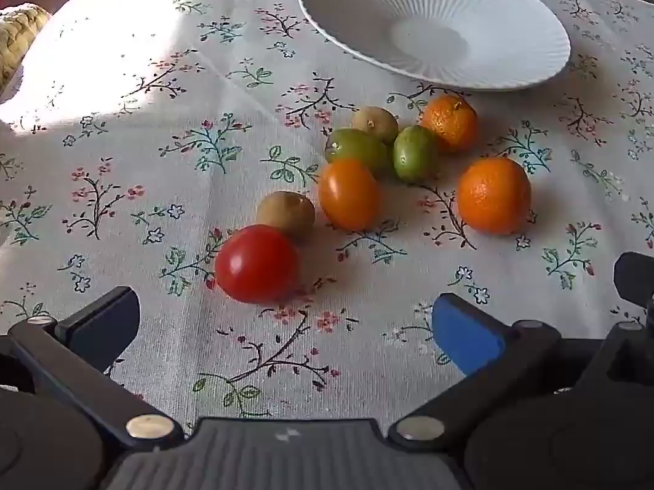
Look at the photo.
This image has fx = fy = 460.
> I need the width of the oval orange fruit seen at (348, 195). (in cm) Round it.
3 cm or so.
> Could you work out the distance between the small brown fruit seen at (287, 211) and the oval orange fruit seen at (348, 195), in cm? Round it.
That's roughly 3 cm.
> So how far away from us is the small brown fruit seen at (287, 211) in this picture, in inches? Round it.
Maybe 9 in.
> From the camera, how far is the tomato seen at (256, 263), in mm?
About 196 mm from the camera.
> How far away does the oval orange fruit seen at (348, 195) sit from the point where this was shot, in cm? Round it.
I'd estimate 22 cm.
